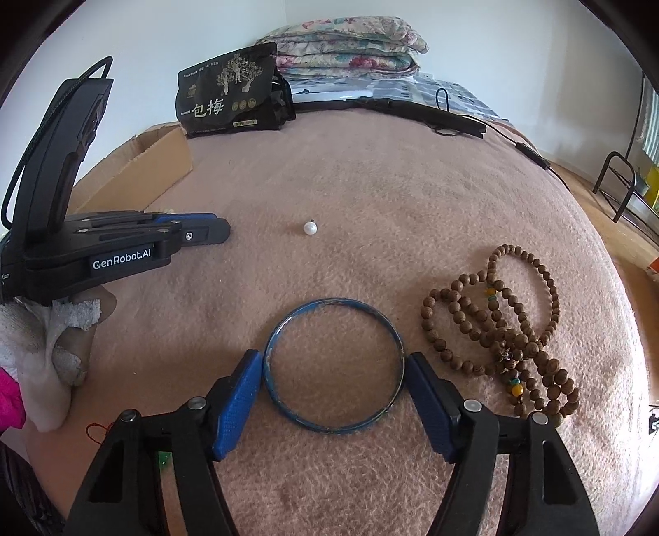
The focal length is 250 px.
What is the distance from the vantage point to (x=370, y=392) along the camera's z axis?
108mm

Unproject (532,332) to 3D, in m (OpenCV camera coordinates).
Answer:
(0.102, 0.023, 0.097)

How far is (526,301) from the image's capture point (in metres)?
0.13

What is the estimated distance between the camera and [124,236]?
8.5 cm

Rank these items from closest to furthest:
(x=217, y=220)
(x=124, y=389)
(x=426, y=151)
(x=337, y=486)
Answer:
(x=337, y=486)
(x=124, y=389)
(x=217, y=220)
(x=426, y=151)

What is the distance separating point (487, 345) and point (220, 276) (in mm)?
162

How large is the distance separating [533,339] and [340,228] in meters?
0.14

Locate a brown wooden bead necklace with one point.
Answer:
(506,330)

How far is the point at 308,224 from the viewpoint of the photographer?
6.60 inches

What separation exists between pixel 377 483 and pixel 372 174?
23.2 centimetres

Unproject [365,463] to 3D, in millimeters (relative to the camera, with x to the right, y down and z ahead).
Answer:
(15, 76, 89)

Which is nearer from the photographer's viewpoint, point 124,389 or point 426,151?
point 124,389

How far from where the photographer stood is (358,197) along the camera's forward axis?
19.5 cm

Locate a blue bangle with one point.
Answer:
(333, 364)

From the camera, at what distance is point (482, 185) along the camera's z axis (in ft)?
0.68

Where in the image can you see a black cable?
(504,136)

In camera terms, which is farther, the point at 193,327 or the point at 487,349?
the point at 193,327

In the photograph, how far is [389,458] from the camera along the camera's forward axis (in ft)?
0.29

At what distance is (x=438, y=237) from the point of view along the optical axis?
6.47 inches

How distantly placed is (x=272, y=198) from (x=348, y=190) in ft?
0.21
